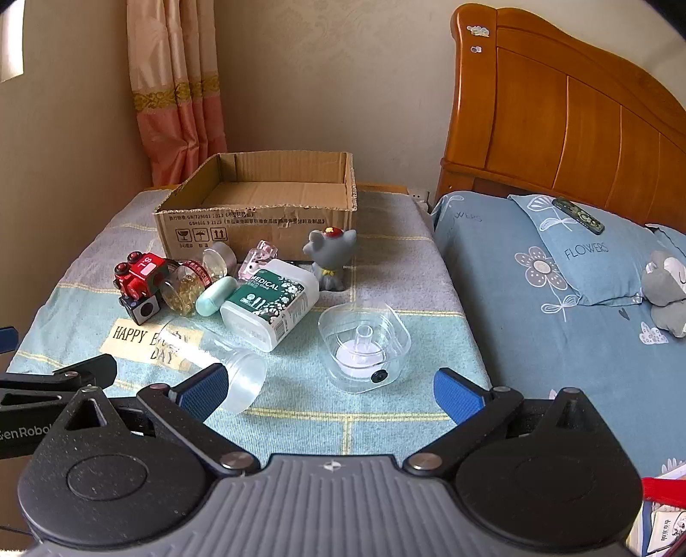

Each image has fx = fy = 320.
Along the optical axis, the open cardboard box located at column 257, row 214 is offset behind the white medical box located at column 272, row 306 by 64 millimeters.
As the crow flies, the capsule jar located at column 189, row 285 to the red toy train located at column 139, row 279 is 55 millimeters.
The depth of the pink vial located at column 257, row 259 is 349 millimeters.
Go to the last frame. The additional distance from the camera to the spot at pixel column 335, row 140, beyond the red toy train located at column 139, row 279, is 708 millimeters.
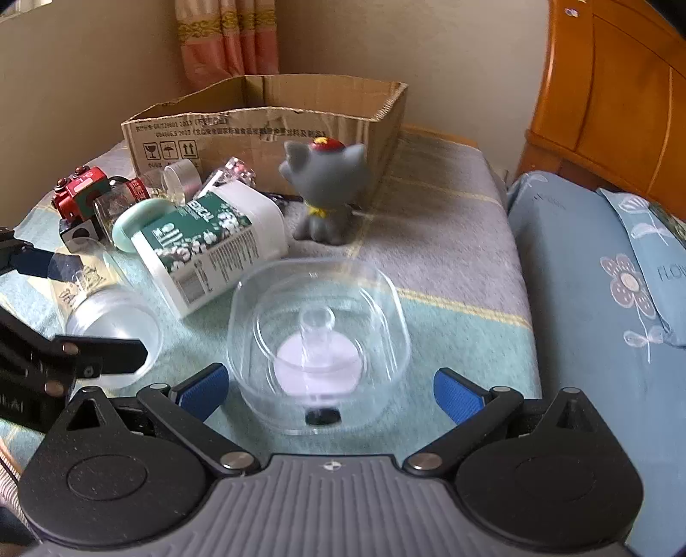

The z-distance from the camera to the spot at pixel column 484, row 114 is 736 millimeters.
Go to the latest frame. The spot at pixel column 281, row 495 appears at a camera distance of 47 millimeters.
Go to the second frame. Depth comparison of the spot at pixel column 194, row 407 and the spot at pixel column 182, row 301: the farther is the spot at pixel column 182, row 301.
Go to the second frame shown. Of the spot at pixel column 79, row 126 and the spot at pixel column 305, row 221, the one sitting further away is the spot at pixel column 79, row 126.
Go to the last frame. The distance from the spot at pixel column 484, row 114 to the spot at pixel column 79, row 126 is 1026 millimeters.
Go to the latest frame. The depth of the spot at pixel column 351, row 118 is 197 millimeters.
